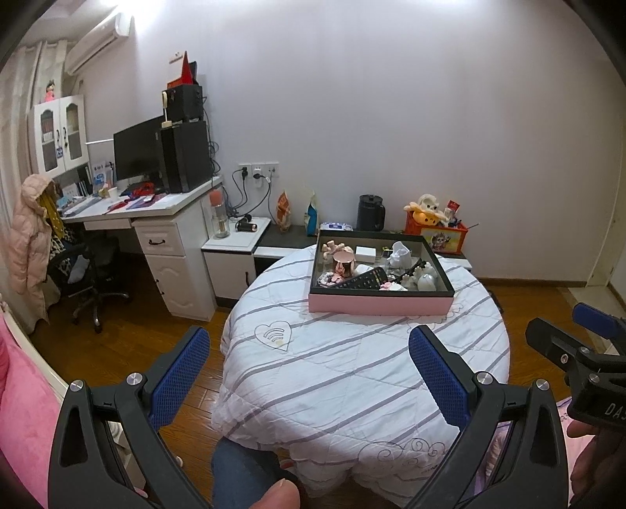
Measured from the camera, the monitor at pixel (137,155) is 3.9 feet away.
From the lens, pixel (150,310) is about 4.5 feet away.
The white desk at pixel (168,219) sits 3.2 feet from the camera.
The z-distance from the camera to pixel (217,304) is 4.7 feet.
